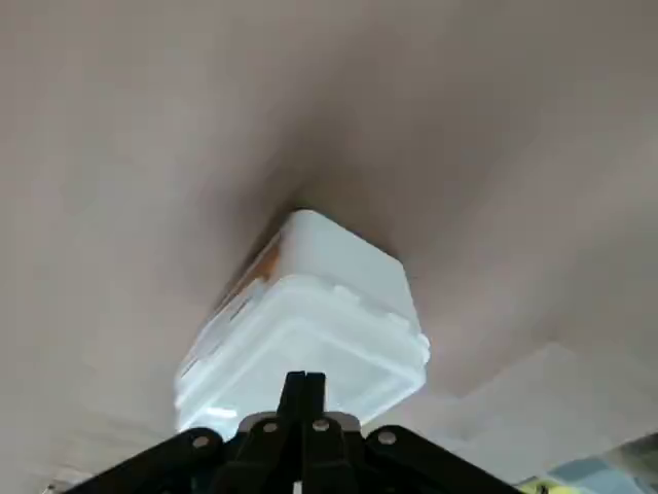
Depth comparison between the box near (307, 319) and point (95, 132): which is farther? Reply in plain English.
=> Of the box near (307, 319) and point (95, 132), the camera is farther from point (95, 132).
i need the depth for point (146, 241)
Reply in plain English.
=> Point (146, 241) has a depth from the camera of 401 mm.
Seen from the camera, which is farther off, point (220, 69) or point (360, 410)? Reply in plain English.
=> Measured from the camera, the farther of point (220, 69) and point (360, 410) is point (360, 410).
